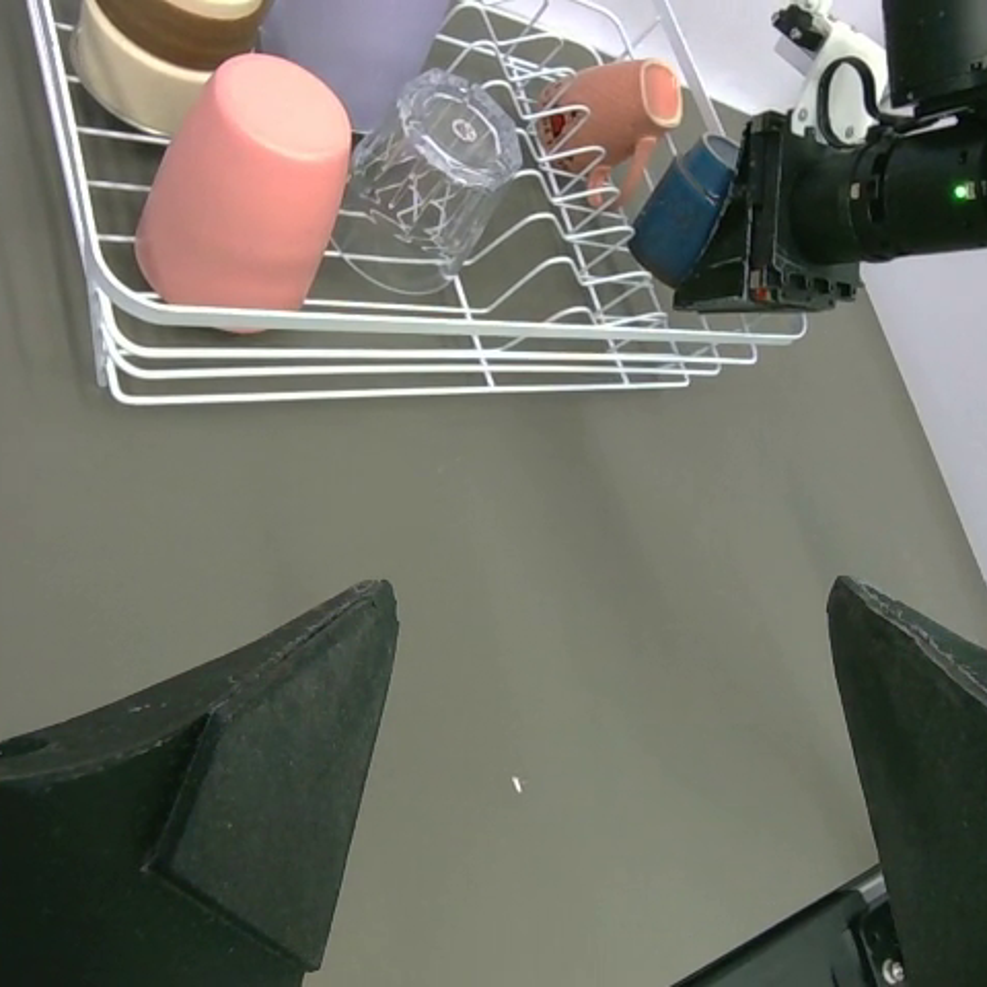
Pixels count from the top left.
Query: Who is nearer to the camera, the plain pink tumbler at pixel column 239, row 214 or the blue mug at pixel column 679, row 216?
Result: Looks like the plain pink tumbler.
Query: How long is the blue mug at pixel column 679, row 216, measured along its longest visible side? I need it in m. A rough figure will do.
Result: Around 0.09 m long.
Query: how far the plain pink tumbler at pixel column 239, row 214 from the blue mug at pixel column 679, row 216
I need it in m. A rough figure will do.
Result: roughly 0.26 m
